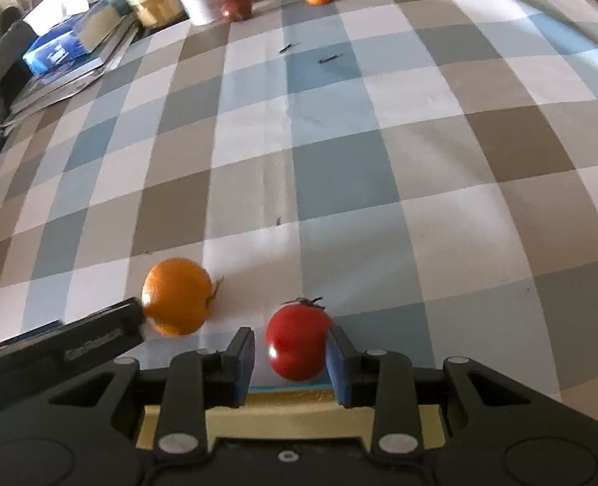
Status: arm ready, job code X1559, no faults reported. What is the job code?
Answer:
The job code is X1559.
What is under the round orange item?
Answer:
A checked tablecloth is under the round orange item.
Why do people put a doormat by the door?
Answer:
People use a doormat to wipe dirt off their shoes before going inside.
In this picture, how far from the camera is the dark red fruit seen at (236, 8)? No need to be exact. Don't use digits.
Answer:
Thirty-eight centimetres
Depth estimate for point (276, 199), please. No need to be exact. Don't use digits.
Answer:
Twenty-five centimetres
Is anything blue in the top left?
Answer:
Yes, there is a blue item in the top left.
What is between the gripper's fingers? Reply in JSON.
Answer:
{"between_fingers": "red tomato"}
Quick one: depth of the red tomato seen at (299, 343)? No need to be exact. Don't use digits.
Answer:
Seventeen centimetres
So which is further, point (403, 142) or point (61, 142)?
Answer:
Point (61, 142)
